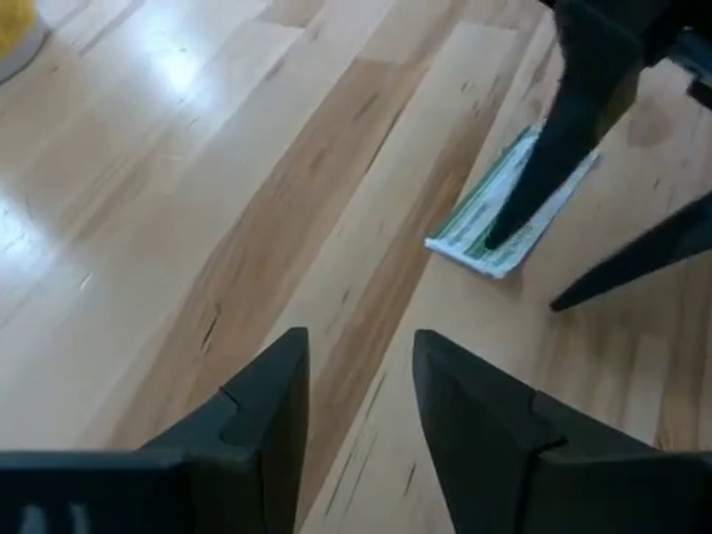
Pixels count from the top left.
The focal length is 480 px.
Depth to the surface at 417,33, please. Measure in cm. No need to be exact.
Approx. 29 cm
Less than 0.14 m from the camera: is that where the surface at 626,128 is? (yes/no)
No
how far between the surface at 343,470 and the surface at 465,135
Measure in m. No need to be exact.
Approx. 0.16 m
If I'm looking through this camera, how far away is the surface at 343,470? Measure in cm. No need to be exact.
Approx. 16 cm
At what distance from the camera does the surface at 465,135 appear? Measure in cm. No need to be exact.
Approx. 24 cm
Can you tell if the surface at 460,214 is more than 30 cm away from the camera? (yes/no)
No
